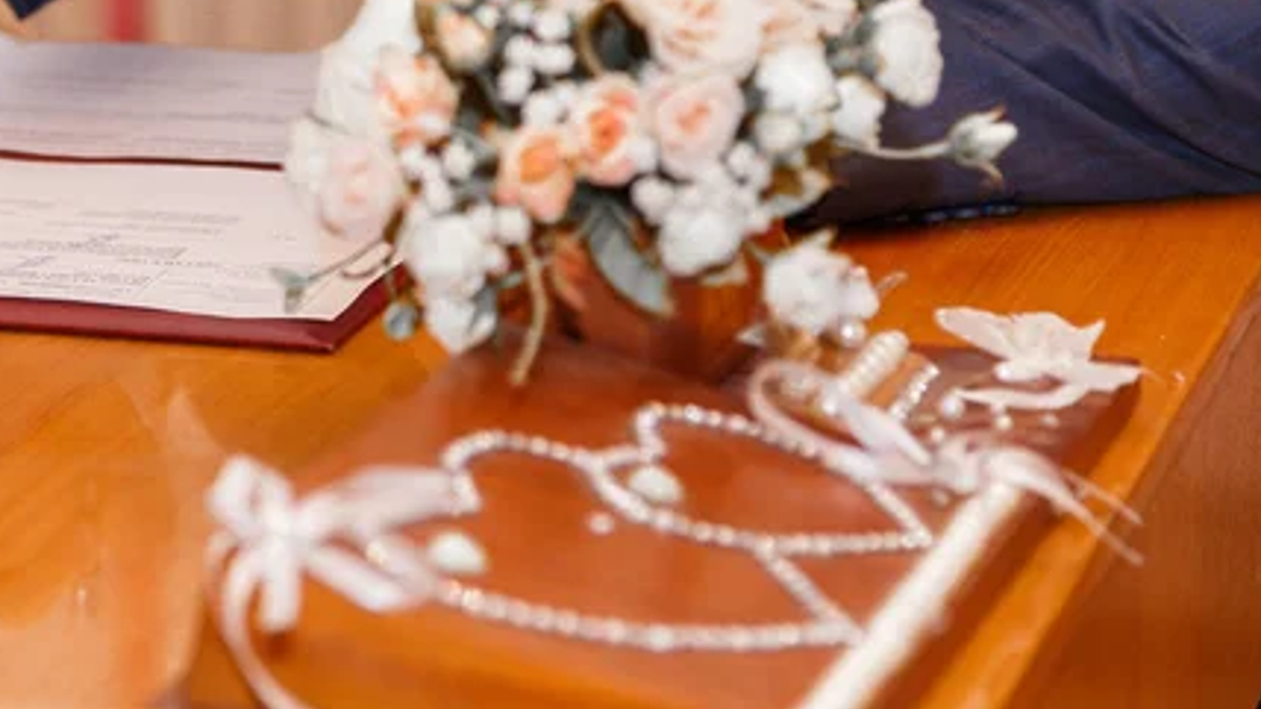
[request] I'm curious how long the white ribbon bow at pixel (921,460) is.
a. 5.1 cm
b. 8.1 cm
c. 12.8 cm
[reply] c
